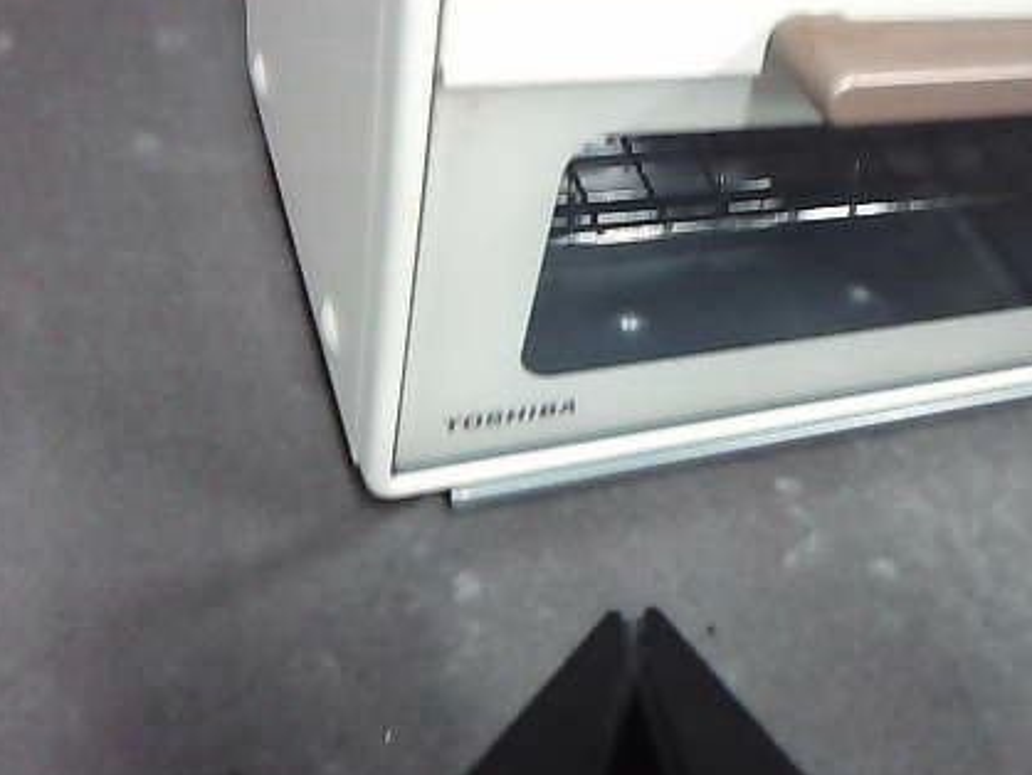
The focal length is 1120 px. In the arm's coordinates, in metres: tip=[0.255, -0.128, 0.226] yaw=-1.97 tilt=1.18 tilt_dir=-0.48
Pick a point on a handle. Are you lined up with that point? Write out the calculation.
Handle: pixel (872, 72)
Where the gripper would land if lowered vertically: below the image
Offset right in the image ≈ 0.050 m
Offset up in the image ≈ 0.147 m
Image right, in the arm's axes = (cos(yaw), sin(yaw)) = (cos(-1.97), sin(-1.97)) = (-0.389, -0.921)
Image up, in the arm's axes = (-sin(yaw), cos(yaw)) = (0.921, -0.389)
Move = offset right × image right + offset up × image up = 0.050 × (-0.389, -0.921) + 0.147 × (0.921, -0.389) = (0.116, -0.103) m
New position = tip + move = (0.255, -0.128) + (0.116, -0.103) = (0.371, -0.231) m
Length of the move = √(0.116² + (-0.103)²) = 0.155 m
Lined up (within 0.02 m)? 0.155 ≥ 0.02, so no
